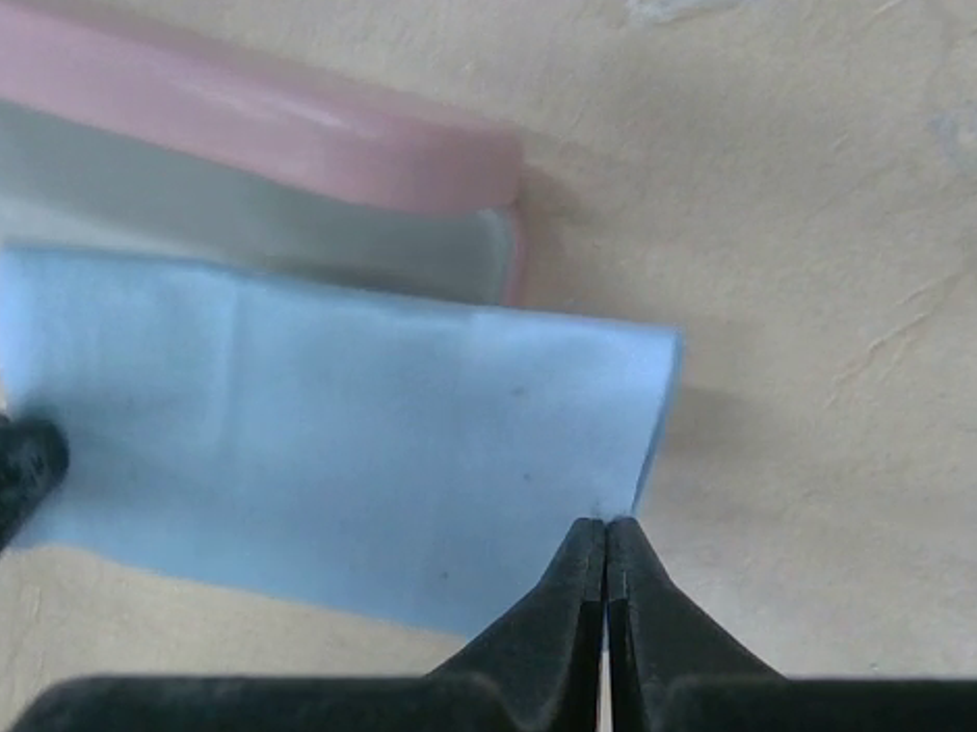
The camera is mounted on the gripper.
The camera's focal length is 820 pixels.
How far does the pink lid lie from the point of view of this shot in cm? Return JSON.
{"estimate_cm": 12.2}
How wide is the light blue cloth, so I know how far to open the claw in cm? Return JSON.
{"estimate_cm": 6.3}
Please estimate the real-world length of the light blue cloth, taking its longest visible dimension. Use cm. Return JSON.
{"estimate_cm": 12.5}
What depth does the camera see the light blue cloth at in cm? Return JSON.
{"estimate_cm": 16.2}
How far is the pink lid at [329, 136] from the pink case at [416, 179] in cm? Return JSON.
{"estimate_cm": 1.4}
